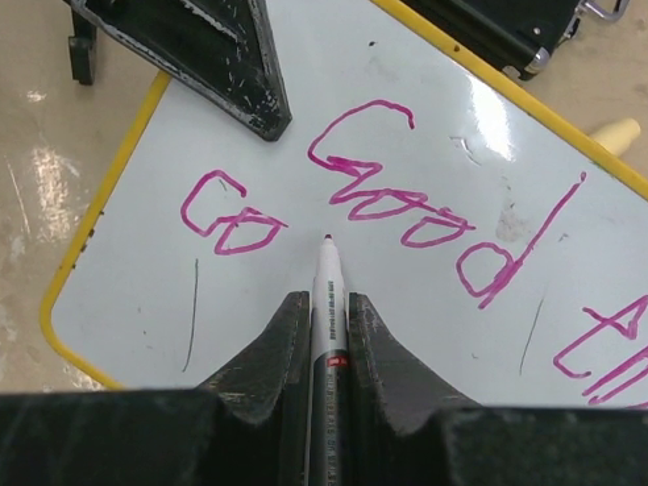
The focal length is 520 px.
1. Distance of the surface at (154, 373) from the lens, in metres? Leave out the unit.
0.233
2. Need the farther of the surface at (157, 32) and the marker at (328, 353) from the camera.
surface at (157, 32)
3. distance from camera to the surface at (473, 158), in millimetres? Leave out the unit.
192
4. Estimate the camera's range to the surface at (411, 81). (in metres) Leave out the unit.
0.188
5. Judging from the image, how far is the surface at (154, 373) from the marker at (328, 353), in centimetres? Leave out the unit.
14.5
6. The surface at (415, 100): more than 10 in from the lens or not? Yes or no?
No.
